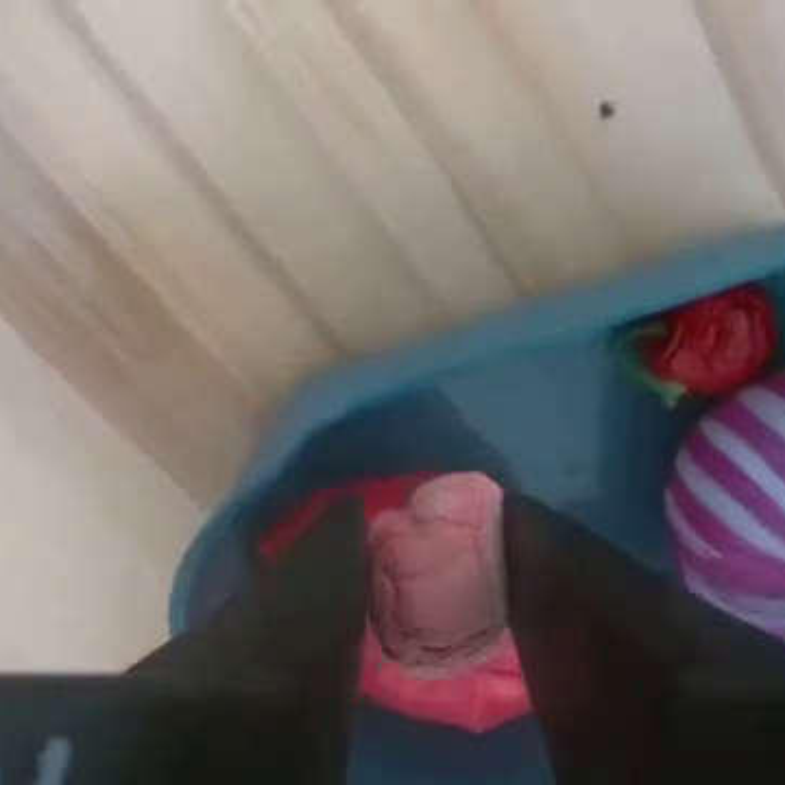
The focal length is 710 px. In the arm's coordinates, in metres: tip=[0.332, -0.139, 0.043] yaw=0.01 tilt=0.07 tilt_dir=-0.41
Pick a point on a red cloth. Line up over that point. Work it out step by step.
Red cloth: at (476, 698)
Spot straight below the gripper: (444, 518)
Offset right in the image ≈ 0.009 m
Offset up in the image ≈ -0.042 m
Image right, in the arm's axes = (cos(yaw), sin(yaw)) = (cos(0.01), sin(0.01)) = (1.000, 0.010)
Image up, in the arm's axes = (-sin(yaw), cos(yaw)) = (-0.010, 1.000)
Move = offset right * image right + offset up * image up = 0.009 * (1.000, 0.010) + (-0.042) * (-0.010, 1.000) = (0.009, -0.042) m
Goal = tip + move = (0.332, -0.139) + (0.009, -0.042) = (0.341, -0.181) m
Length of the move = sqrt(0.009^2 + (-0.042)^2) = 0.043 m
Lined up before the move (within 0.02 m)? 0.043 >= 0.02, so no
